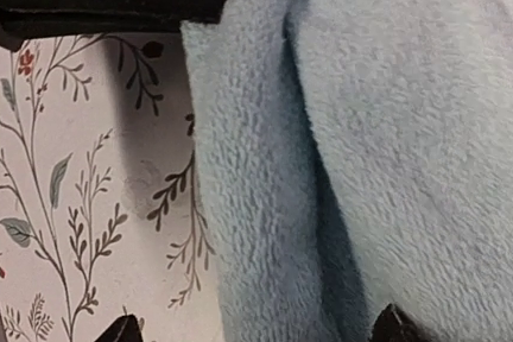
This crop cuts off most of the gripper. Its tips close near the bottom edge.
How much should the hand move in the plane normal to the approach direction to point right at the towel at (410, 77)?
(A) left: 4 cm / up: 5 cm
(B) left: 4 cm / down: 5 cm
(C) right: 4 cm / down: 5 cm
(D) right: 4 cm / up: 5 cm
D
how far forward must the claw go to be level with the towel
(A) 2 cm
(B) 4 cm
B
